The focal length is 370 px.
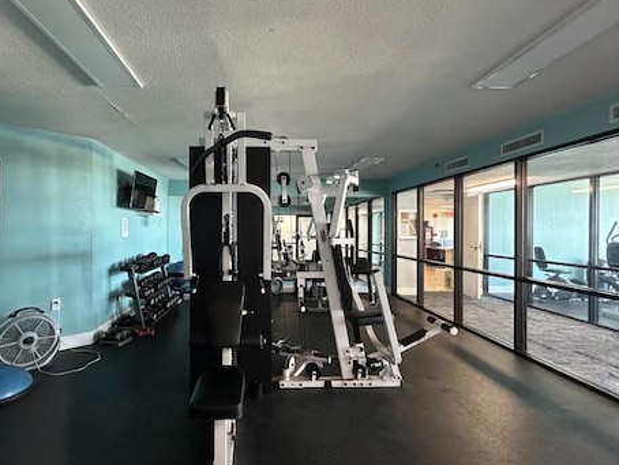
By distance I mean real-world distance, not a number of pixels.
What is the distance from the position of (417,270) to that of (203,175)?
17.0 feet

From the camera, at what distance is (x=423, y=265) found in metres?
7.11

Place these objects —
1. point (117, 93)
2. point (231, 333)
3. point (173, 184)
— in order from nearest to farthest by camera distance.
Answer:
1. point (231, 333)
2. point (117, 93)
3. point (173, 184)

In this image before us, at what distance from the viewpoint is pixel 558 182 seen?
6.92 metres

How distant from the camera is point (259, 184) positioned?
3103mm

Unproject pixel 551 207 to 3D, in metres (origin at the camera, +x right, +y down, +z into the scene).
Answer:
(4.20, -0.44, 7.28)

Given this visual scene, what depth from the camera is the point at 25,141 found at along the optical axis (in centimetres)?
364

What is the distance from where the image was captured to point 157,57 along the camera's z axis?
2.28 metres

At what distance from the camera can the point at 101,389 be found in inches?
119

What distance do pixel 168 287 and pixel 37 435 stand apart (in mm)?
3691

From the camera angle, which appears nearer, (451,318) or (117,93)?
(117,93)

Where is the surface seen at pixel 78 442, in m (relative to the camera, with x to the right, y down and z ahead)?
(-1.50, 1.36, 2.25)

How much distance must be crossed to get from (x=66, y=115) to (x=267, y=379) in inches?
121

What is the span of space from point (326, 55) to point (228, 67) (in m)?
0.66

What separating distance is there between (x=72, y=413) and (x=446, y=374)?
329cm

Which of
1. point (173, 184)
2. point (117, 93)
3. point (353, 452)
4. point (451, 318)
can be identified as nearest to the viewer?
point (353, 452)

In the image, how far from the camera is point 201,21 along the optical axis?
6.27 ft

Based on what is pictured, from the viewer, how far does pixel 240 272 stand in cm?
307

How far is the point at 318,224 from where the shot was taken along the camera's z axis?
136 inches

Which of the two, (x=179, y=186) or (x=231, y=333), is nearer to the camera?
(x=231, y=333)

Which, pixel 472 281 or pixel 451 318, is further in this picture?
pixel 472 281

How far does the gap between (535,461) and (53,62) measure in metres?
3.89

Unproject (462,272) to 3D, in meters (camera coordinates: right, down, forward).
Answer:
(2.13, 0.56, 5.70)
